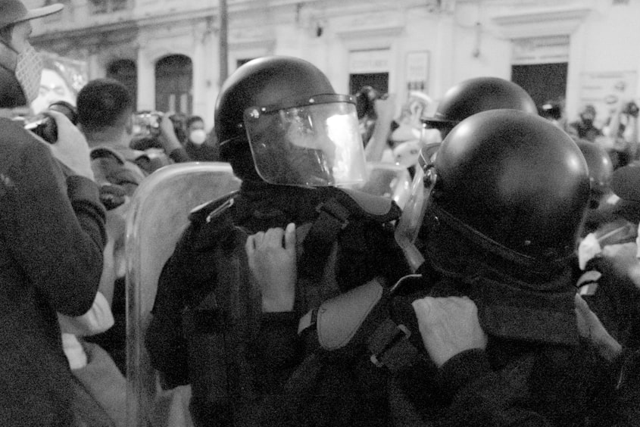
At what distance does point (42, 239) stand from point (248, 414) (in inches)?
22.5

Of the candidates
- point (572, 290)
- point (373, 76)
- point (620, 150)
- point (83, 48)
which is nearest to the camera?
point (572, 290)

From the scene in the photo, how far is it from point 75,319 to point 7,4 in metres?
0.78

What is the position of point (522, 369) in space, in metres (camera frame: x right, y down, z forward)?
(0.35, 0.27, 1.03)

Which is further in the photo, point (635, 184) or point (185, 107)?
point (185, 107)

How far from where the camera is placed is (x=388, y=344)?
1157mm

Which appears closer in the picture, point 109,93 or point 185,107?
point 109,93

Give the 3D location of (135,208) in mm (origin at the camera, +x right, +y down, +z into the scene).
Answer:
(-500, -14, 1663)

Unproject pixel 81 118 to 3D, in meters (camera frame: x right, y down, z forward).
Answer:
(-1.04, -0.42, 2.68)

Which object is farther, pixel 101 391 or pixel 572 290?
pixel 101 391

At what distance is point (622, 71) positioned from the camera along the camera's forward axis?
7.56 meters

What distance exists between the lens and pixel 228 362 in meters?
1.37

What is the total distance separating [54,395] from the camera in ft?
4.32

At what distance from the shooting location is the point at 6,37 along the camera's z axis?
1353 mm

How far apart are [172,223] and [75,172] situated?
1.22 feet

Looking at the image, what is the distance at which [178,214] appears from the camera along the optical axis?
185 cm

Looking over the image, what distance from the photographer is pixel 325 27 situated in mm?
11054

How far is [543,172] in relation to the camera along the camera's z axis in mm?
1133

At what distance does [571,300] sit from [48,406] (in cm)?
108

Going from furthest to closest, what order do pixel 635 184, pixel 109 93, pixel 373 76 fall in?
pixel 373 76 > pixel 109 93 > pixel 635 184

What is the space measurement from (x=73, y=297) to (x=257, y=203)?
50 cm

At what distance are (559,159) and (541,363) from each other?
0.38m

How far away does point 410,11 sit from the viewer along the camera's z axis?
9.79m
